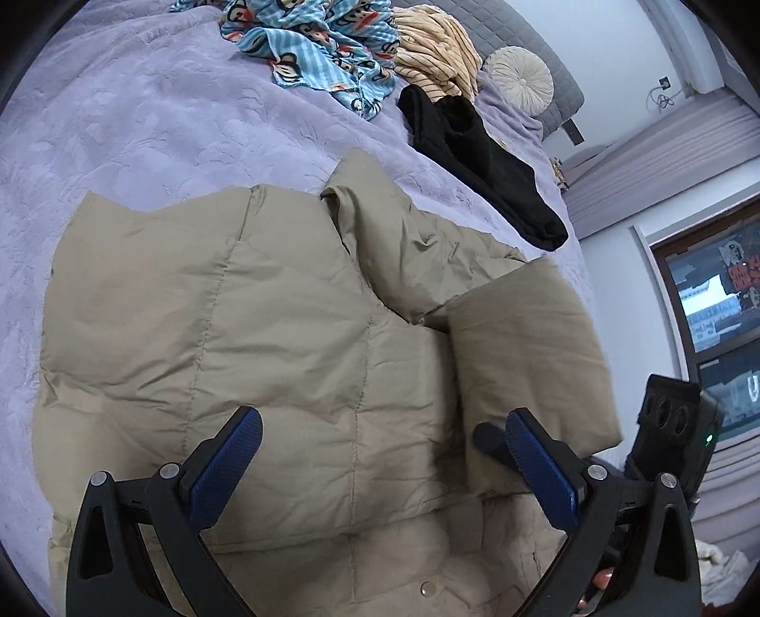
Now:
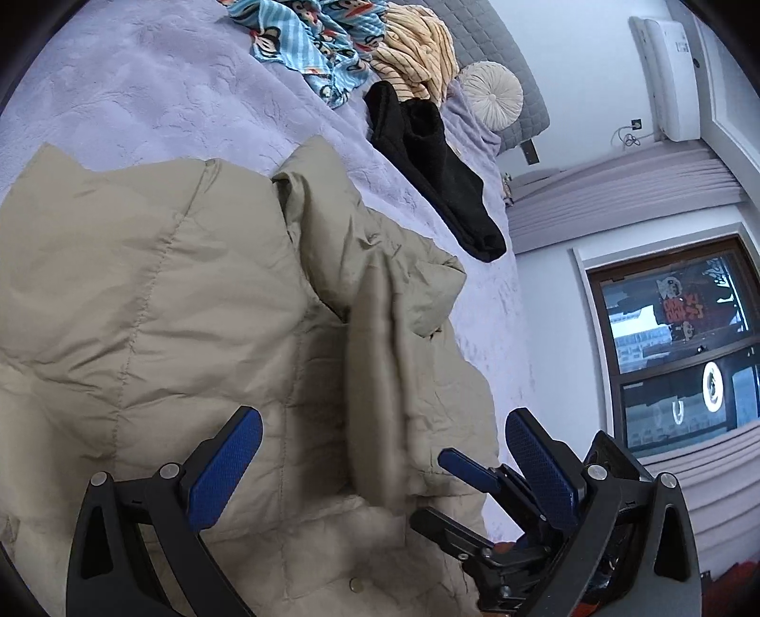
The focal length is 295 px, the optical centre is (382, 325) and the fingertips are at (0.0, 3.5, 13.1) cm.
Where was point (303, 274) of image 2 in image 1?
[365, 282]
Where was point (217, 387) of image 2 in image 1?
[285, 396]
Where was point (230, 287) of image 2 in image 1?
[290, 301]
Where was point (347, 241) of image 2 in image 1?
[403, 245]
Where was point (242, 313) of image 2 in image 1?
[305, 325]
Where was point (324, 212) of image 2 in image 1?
[376, 220]
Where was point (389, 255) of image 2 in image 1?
[448, 254]
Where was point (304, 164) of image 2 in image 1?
[347, 177]
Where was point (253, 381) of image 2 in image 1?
[321, 389]
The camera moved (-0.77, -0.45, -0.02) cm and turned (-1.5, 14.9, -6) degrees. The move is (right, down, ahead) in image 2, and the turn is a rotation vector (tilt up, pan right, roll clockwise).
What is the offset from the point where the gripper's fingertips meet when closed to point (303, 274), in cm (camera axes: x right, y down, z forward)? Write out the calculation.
Same point in image 1: (365, 282)
Lens distortion: too large to triangulate
Estimated depth ≈ 21.0 cm
Right of the camera ≈ -5.8 cm
Down from the camera ≈ -3.7 cm
From the fingertips = (right, down, depth) - fingertips = (-5.8, -3.7, 21.0) - (0.0, 3.5, 13.1) = (-5.8, -7.2, 7.9) cm
Between the fingers? no
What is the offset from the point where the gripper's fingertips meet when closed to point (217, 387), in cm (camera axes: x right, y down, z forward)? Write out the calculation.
Same point in image 1: (285, 396)
Lens distortion: too large to triangulate
Estimated depth ≈ 12.8 cm
Right of the camera ≈ -8.2 cm
Down from the camera ≈ 3.1 cm
From the fingertips = (right, down, depth) - fingertips = (-8.2, 3.1, 12.8) - (0.0, 3.5, 13.1) = (-8.2, -0.4, -0.3) cm
Between the fingers? no
